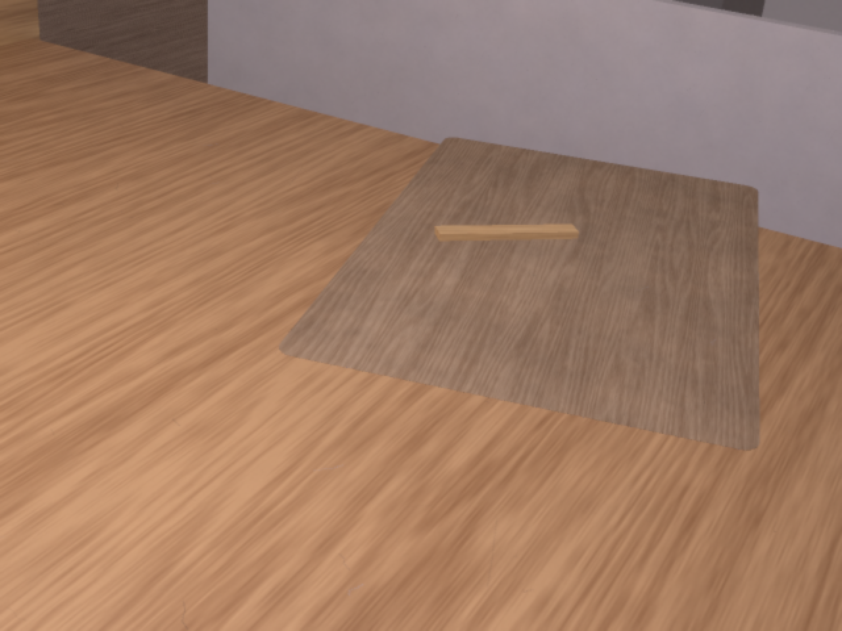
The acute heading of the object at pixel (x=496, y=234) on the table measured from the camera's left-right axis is 13 degrees.
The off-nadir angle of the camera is 63 degrees.
